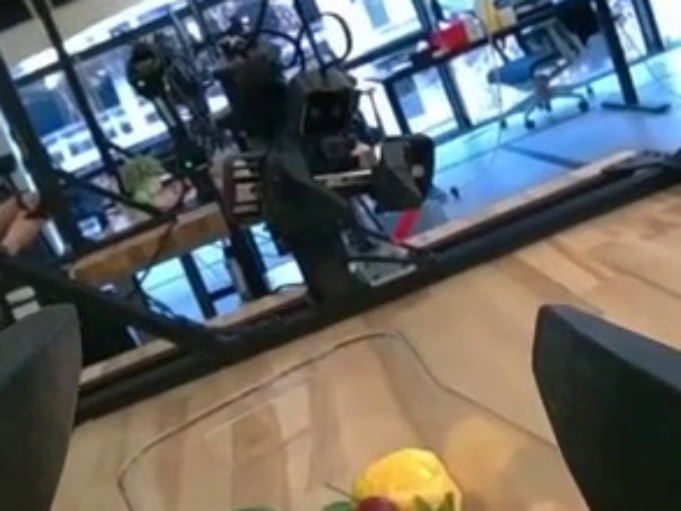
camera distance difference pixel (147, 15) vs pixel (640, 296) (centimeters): 351.2
